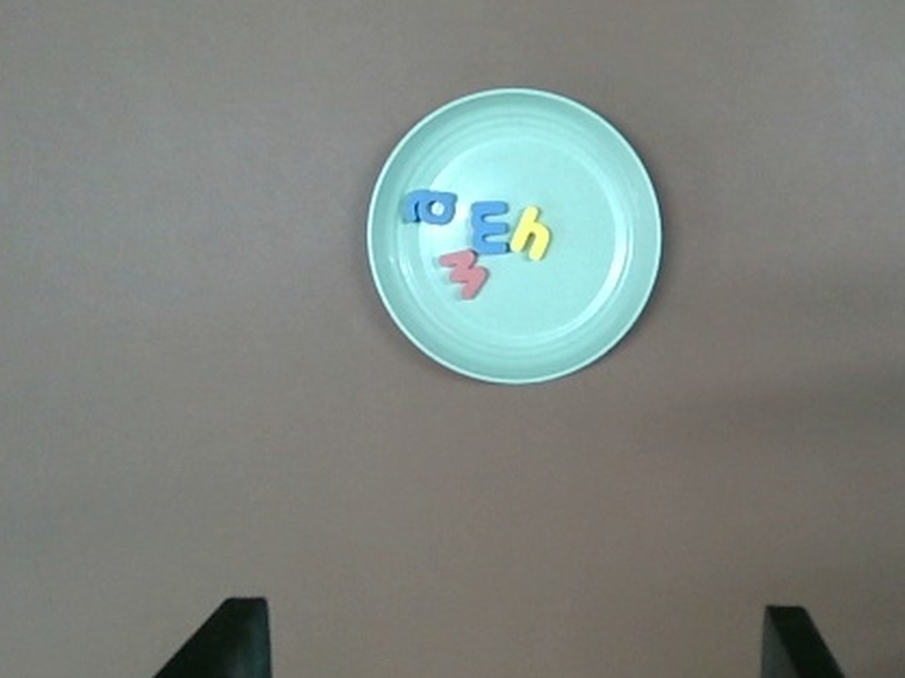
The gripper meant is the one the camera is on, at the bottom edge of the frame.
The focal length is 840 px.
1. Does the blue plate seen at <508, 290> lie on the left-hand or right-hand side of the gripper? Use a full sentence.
With respect to the fingers, the blue plate seen at <508, 290> is located on the left.
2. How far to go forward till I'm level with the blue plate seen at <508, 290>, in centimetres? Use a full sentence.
Only counting the approach direction, the blue plate seen at <508, 290> is forward of the fingertip plane by 43.4 cm.
